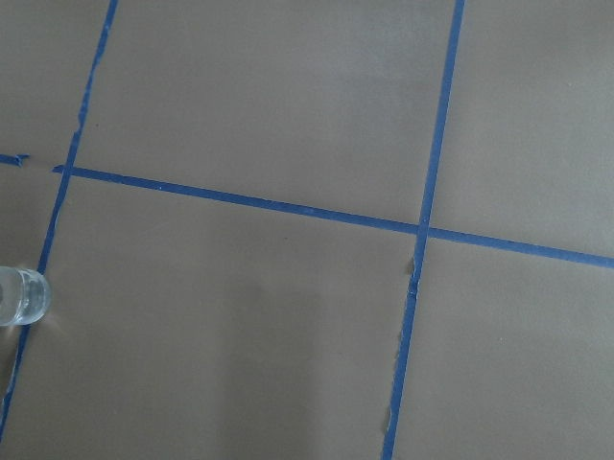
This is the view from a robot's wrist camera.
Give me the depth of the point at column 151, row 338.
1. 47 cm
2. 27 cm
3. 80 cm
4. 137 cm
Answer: 1
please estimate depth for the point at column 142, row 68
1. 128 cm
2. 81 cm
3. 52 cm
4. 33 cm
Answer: 3
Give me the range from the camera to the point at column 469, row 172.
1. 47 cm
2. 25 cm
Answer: 1
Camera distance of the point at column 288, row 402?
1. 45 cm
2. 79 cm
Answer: 1
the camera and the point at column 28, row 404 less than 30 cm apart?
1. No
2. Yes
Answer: 1
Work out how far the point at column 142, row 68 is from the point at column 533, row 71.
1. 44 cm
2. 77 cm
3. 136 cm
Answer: 1
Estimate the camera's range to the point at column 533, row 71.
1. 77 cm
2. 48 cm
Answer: 2
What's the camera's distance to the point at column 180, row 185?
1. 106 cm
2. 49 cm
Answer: 2
